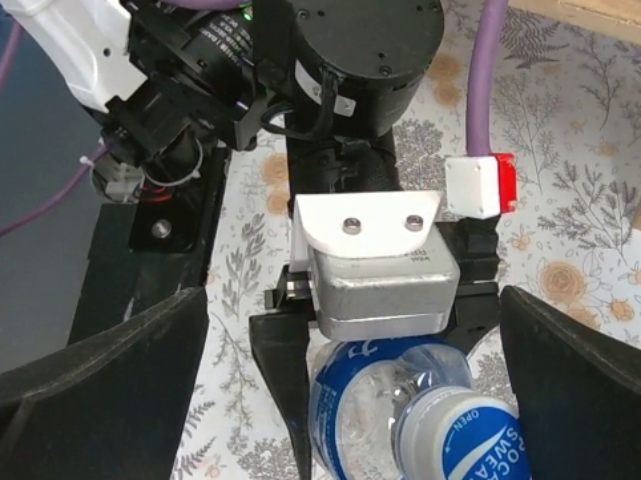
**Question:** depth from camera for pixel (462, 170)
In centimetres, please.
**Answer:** It's 15.8 centimetres away.

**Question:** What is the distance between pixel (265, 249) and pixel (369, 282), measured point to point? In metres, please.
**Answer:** Looks like 0.381 metres.

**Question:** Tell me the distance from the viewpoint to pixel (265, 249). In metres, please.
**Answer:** Close to 0.522 metres.

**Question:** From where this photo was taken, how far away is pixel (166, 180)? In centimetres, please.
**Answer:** The depth is 55.0 centimetres.

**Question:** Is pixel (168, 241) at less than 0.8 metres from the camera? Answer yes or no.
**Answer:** yes

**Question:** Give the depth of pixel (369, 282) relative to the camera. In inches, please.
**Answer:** 5.8 inches or so.

